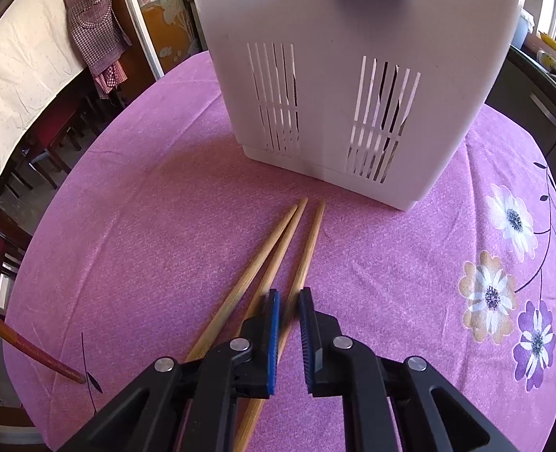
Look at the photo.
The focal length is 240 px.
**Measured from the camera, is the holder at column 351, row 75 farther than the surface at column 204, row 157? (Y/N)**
N

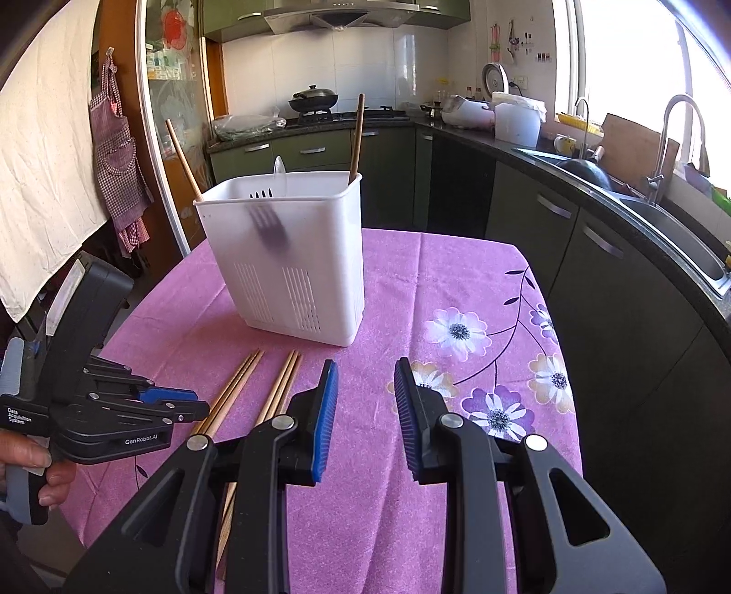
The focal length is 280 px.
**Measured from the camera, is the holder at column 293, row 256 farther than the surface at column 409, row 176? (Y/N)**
N

